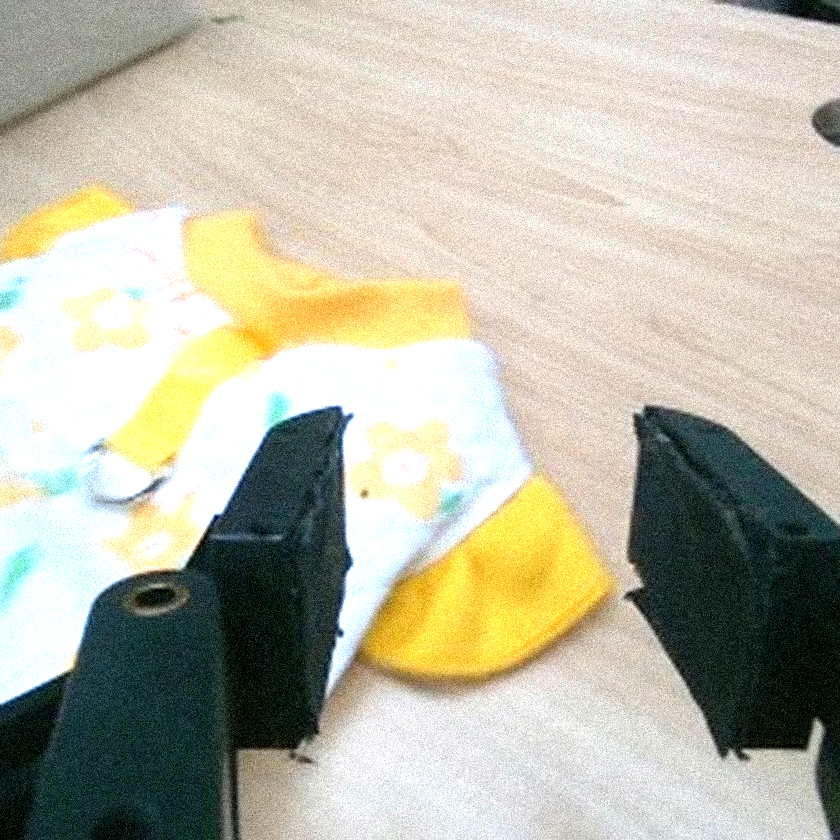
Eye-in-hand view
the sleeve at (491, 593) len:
5.4 cm
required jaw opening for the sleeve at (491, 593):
2.9 cm
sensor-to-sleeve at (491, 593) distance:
17.6 cm
